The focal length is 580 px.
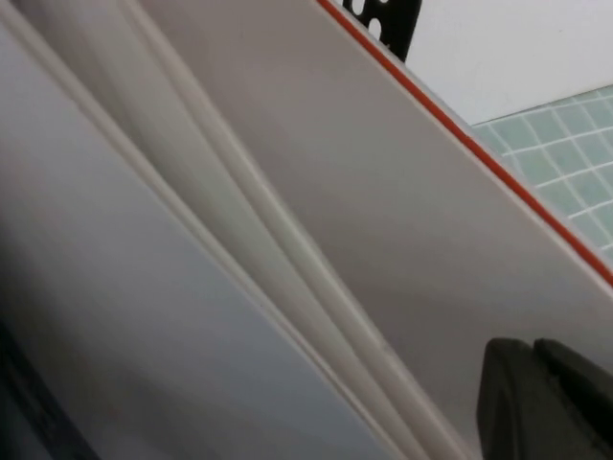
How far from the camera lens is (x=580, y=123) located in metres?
0.643

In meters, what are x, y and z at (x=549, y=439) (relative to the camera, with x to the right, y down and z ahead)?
(0.032, 0.027, 0.078)

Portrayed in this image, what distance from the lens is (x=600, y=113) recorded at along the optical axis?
0.664m

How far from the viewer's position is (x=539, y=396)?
0.090 meters

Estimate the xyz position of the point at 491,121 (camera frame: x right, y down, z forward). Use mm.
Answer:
(187, -117, 599)

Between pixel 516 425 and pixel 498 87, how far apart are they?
511 millimetres

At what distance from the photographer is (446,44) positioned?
44.3 centimetres

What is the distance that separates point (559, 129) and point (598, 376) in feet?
1.930

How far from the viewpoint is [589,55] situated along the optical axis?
59.7 cm

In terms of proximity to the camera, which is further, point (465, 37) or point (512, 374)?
point (465, 37)

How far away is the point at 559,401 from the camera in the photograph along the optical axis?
0.291 feet

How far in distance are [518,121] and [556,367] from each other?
22.10 inches

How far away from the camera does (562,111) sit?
25.42 inches

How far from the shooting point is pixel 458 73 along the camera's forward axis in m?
0.487

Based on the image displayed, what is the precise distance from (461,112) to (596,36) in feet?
0.513

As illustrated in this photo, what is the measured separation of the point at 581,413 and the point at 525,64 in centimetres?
51.0

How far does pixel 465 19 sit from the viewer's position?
0.429m

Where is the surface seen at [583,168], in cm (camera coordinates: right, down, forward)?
(28.1, -6.9, 60.1)
